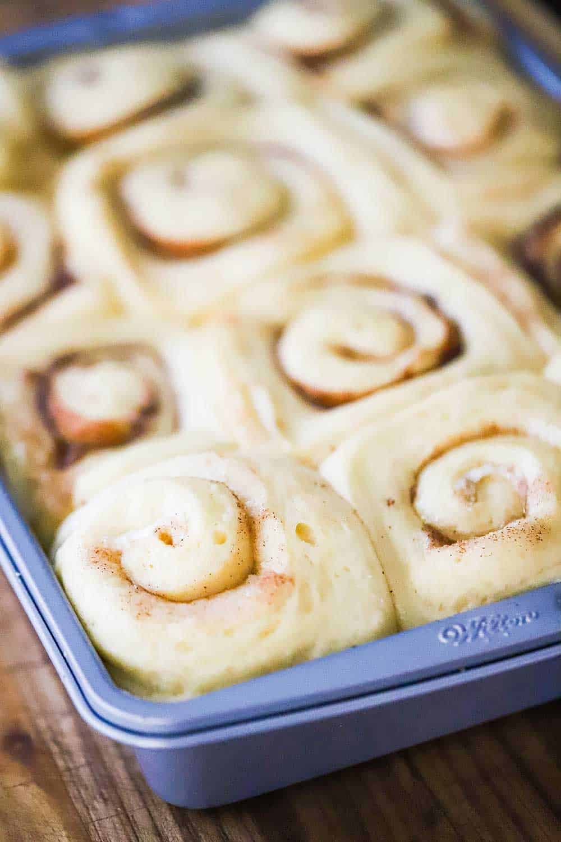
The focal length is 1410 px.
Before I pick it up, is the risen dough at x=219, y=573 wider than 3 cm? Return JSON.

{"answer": true}

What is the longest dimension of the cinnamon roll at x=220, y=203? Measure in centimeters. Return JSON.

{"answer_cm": 10}

